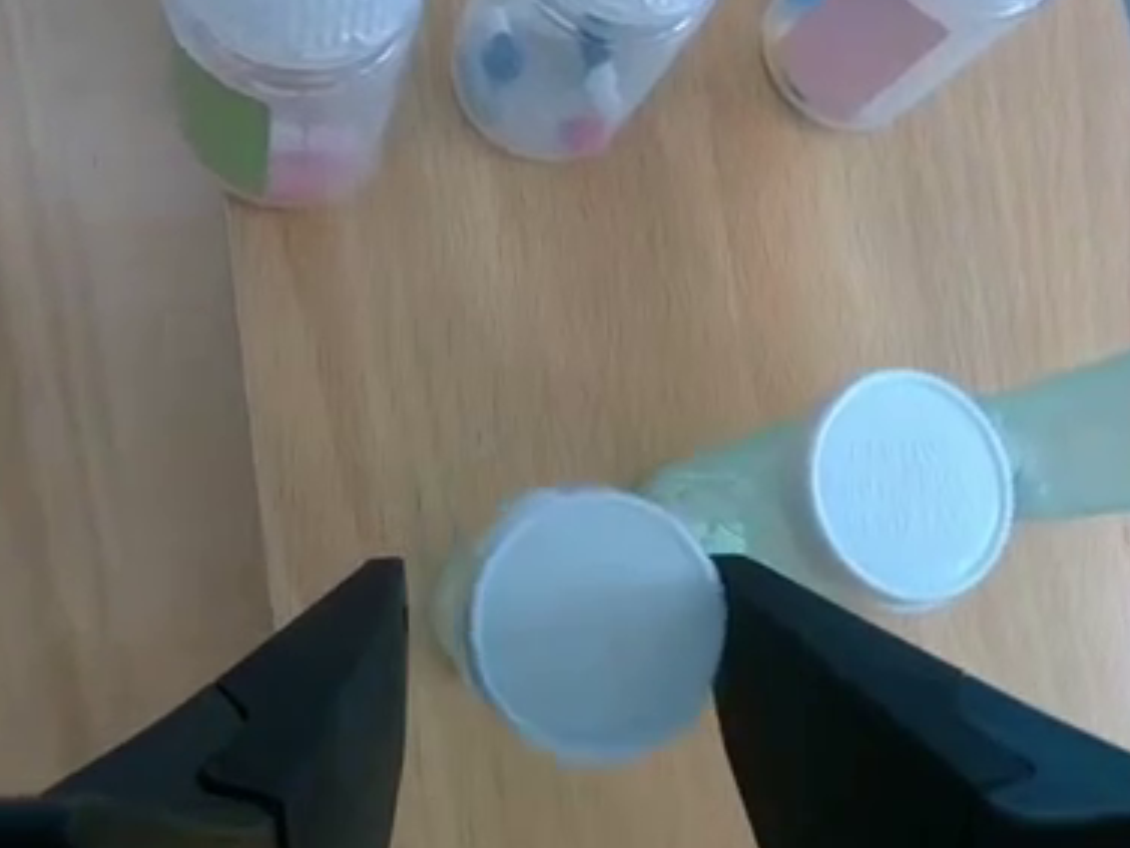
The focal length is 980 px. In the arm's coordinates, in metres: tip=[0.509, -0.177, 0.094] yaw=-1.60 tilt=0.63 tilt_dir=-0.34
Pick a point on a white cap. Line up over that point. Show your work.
White cap: pixel (596, 623)
Going straight down, the gripper lands at: (575, 593)
Error right in the picture: about -0.002 m
Error up in the picture: about -0.003 m
Picture right, in the arm's axes = (cos(yaw), sin(yaw)) = (cos(-1.60), sin(-1.60)) = (-0.029, -1.000)
Picture up, in the arm's axes = (-sin(yaw), cos(yaw)) = (1.000, -0.029)
Move = error right * picture right + error up * picture up = -0.002 * (-0.029, -1.000) + (-0.003) * (1.000, -0.029) = (-0.003, 0.002) m
Goal = tip + move = (0.509, -0.177) + (-0.003, 0.002) = (0.506, -0.175) m
Distance to move = sqrt((-0.003)^2 + 0.002^2) = 0.004 m
Lined up already (within 0.02 m)? 0.004 < 0.02, so yes
